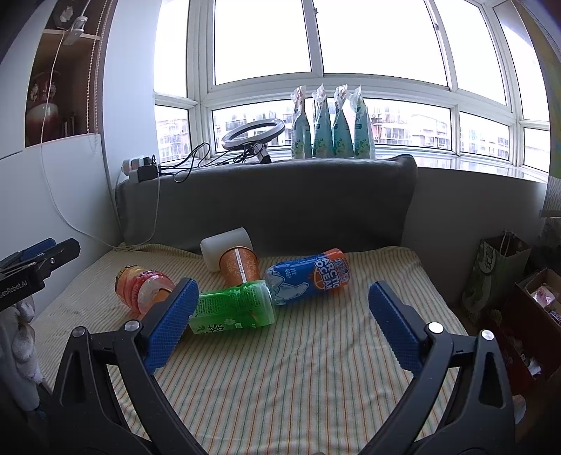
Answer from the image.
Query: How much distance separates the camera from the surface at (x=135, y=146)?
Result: 65.6 cm
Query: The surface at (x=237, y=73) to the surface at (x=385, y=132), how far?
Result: 94.9 cm
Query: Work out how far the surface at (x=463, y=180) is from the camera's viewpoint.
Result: 39.1 cm
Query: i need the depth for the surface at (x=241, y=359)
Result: 22.7 cm
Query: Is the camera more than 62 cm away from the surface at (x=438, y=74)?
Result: yes
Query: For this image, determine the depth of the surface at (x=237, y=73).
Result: 105.6 cm
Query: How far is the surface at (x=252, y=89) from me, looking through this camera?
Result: 105.4 cm
